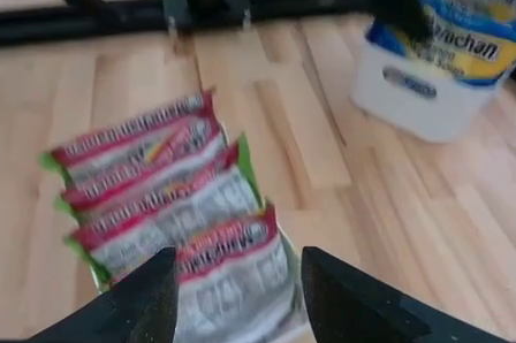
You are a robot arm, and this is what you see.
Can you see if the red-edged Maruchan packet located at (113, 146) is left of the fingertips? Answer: yes
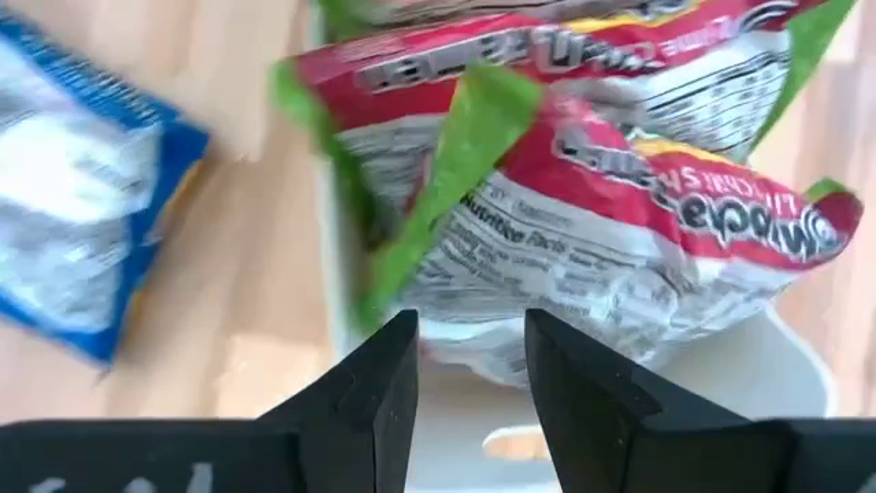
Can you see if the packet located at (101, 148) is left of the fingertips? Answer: yes
